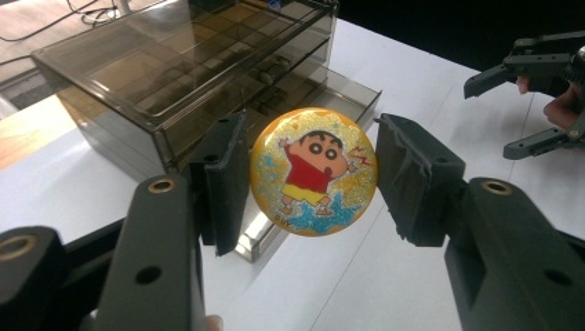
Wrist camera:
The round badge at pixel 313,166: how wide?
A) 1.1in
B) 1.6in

B)

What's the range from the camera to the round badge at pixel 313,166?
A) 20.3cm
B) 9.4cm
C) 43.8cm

B)

